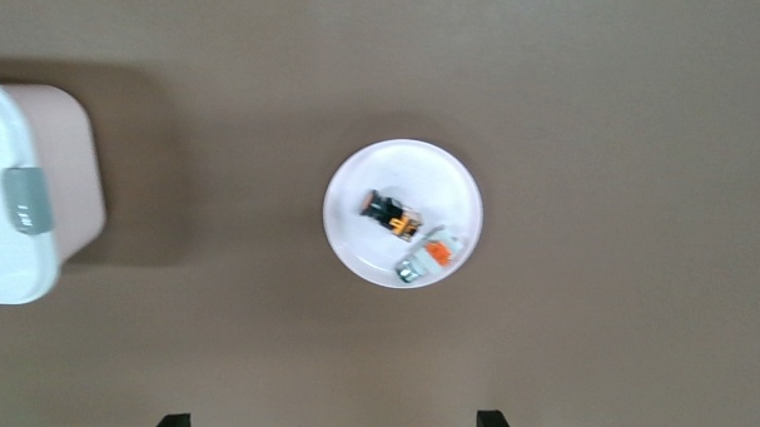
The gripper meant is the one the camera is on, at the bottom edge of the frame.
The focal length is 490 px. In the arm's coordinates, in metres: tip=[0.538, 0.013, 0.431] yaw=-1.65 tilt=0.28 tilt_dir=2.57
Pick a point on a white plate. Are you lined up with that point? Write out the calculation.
White plate: pixel (415, 173)
Where the gripper would land: (401, 166)
Error right in the image ≈ 0.016 m
Error up in the image ≈ -0.009 m
Image right, in the arm's axes = (cos(yaw), sin(yaw)) = (cos(-1.65), sin(-1.65)) = (-0.079, -0.997)
Image up, in the arm's axes = (-sin(yaw), cos(yaw)) = (0.997, -0.079)
Move = error right × image right + error up × image up = 0.016 × (-0.079, -0.997) + (-0.009) × (0.997, -0.079) = (-0.010, -0.015) m
New position = tip + move = (0.538, 0.013) + (-0.010, -0.015) = (0.528, -0.002) m
Length of the move = √((-0.010)² + (-0.015)²) = 0.018 m
Lined up (within 0.02 m)? 0.018 < 0.02, so yes
